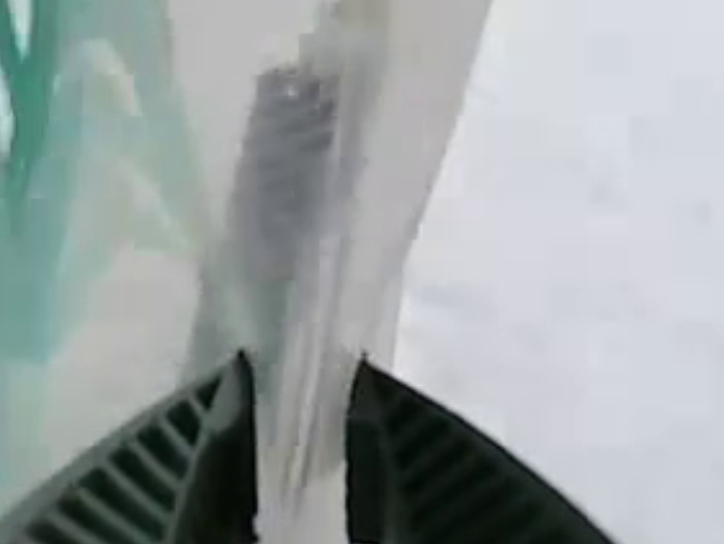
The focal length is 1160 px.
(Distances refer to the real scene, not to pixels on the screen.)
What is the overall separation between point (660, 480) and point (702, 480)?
0.011 meters

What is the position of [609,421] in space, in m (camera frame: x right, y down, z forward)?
(0.064, 0.038, 0.308)

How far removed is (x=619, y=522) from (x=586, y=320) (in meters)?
0.058

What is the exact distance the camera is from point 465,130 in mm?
370

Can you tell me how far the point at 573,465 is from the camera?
30.0 centimetres

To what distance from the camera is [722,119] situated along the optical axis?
372 millimetres

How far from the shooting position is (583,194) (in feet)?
1.155

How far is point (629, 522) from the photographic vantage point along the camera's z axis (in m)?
0.293

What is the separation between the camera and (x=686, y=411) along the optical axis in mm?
312

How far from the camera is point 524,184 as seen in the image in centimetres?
35.4

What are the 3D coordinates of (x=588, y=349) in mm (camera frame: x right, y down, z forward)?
(61, 21, 320)

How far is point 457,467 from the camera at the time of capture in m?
0.116

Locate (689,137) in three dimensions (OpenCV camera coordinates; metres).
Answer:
(0.103, -0.042, 0.367)

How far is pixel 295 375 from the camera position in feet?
0.434
